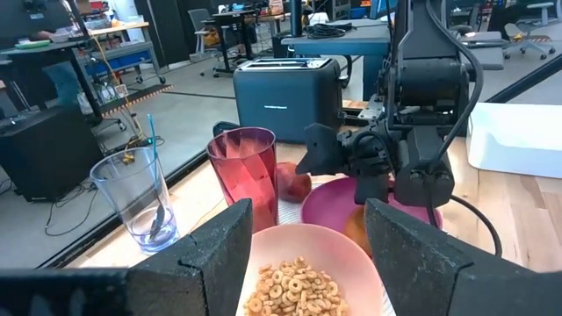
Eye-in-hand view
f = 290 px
Query: How much farther forward along the gripper's axis is the teal-handled spoon located at <154, 152> than the fingertips (m)?
Result: That'd be 0.282 m.
Query: If I want the fingers aimed exactly at the brown bun located at <356, 230>, how do I shift them without going forward (m)?
Result: Roughly 0.093 m right and 0.176 m down.
Query: How far ahead along the tool axis is the brown bun located at <356, 230> from the TCP (m)?
Result: 0.250 m or so.
Query: Which direction and how far sideways to align the fingertips with the teal-handled spoon located at <154, 152> (m)?
Result: Probably 0.192 m left.
